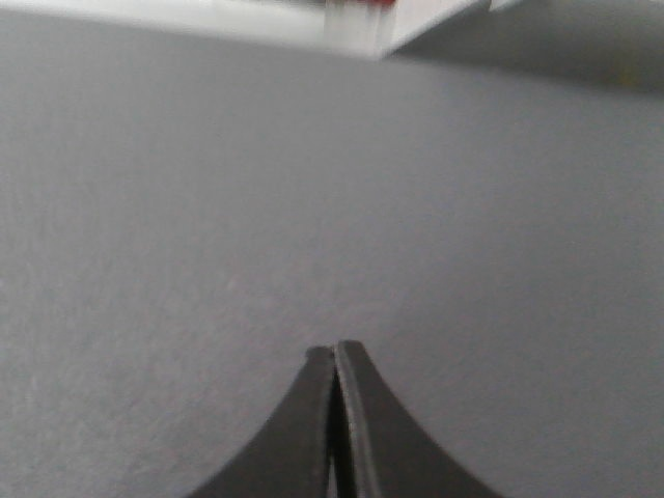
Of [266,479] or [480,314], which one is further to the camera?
[480,314]

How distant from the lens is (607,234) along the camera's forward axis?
339 millimetres

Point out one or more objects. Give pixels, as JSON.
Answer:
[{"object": "flat matte dark-grey panel", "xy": [312, 187]}]

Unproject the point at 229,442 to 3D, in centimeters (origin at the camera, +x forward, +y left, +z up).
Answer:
(18.6, 3.9, -7.4)

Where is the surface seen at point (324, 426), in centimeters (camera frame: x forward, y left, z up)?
(8.0, 0.2, -3.0)

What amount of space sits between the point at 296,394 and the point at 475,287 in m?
0.21

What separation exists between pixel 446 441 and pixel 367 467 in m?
0.14

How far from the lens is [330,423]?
0.09m

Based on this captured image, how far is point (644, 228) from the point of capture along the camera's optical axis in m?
0.35

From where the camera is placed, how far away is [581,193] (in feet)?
1.22

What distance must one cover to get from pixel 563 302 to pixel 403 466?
24.8cm

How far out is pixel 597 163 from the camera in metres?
0.41

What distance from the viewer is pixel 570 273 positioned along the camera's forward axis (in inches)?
11.99

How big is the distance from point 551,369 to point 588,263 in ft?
0.32

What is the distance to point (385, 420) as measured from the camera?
0.263ft

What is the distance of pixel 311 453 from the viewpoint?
0.07m

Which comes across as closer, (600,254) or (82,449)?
(82,449)

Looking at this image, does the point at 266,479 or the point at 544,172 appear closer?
the point at 266,479
